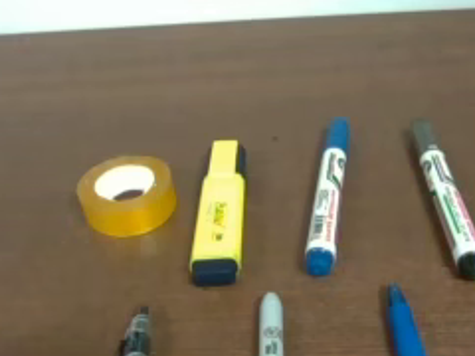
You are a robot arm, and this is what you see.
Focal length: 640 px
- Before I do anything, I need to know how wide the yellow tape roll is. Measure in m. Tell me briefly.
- That'd be about 0.052 m.
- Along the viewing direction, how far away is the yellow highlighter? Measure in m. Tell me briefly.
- Around 0.358 m.
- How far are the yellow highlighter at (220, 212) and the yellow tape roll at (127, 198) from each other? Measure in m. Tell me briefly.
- Estimated: 0.064 m.
